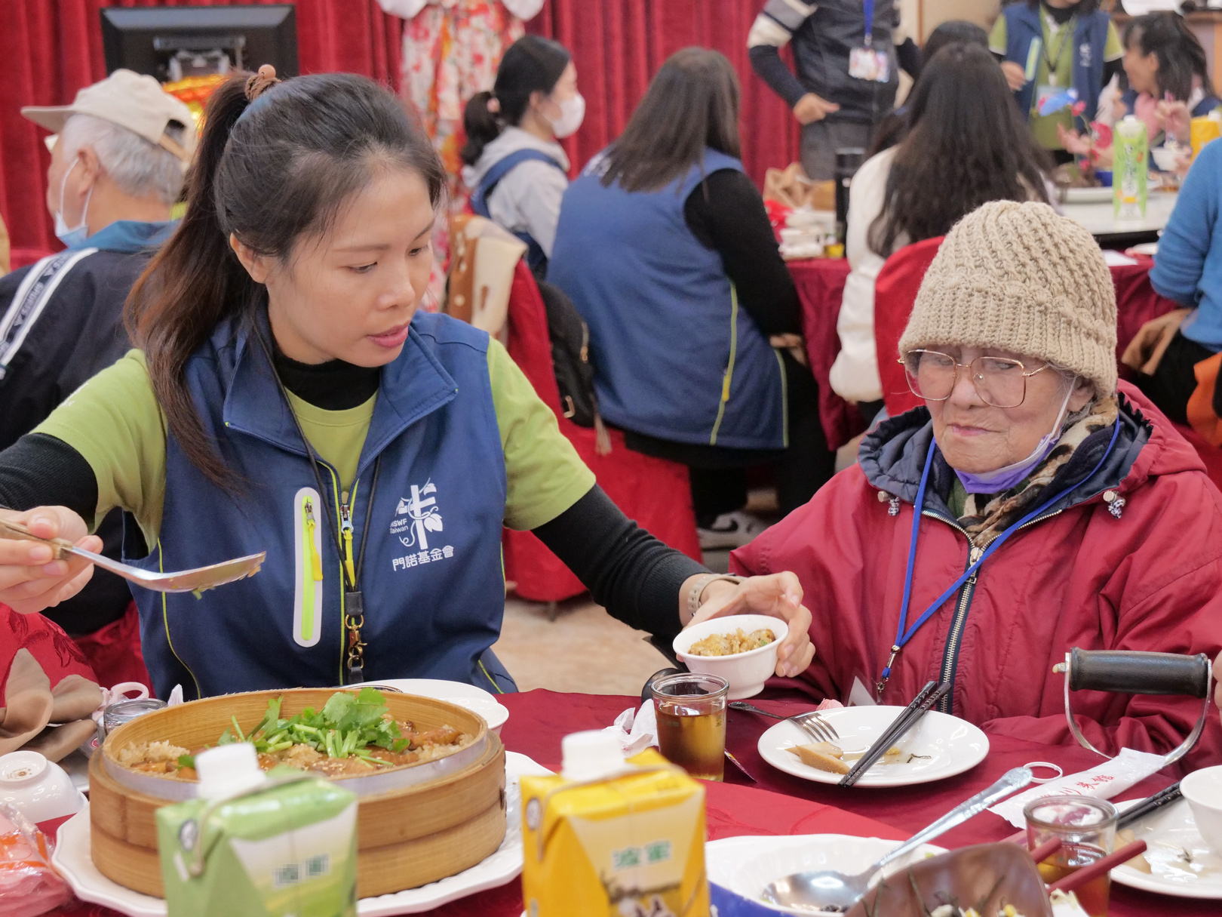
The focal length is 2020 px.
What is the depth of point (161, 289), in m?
1.829
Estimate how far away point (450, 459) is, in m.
1.790
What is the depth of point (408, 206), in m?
1.699
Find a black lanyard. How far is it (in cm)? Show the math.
Pixel: (333, 527)
Endpoints: (257, 329), (364, 678)
Size in pixels = √((364 - 257)² + (678 - 329)²) = 365 px
Actual size ≈ 31.5 cm
Depth = focal length × actual size / size in pixels = 2020 × 31.5 / 365 = 174.3 cm
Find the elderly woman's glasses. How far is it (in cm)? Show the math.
Pixel: (980, 373)
Endpoints: (904, 370), (1046, 368)
Size in pixels = √((1046 - 904)² + (370 - 368)²) = 142 px
Actual size ≈ 12.8 cm
Depth = focal length × actual size / size in pixels = 2020 × 12.8 / 142 = 182.1 cm
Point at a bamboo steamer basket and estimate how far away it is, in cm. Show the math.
Pixel: (382, 820)
Endpoints: (90, 788), (504, 802)
Size in pixels = √((504 - 90)² + (802 - 788)²) = 414 px
Actual size ≈ 26.8 cm
Depth = focal length × actual size / size in pixels = 2020 × 26.8 / 414 = 130.8 cm
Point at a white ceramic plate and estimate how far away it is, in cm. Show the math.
Pixel: (861, 733)
Endpoints: (759, 746), (987, 746)
Size in pixels = 987 - 759 = 228 px
Actual size ≈ 17.4 cm
Depth = focal length × actual size / size in pixels = 2020 × 17.4 / 228 = 154.2 cm
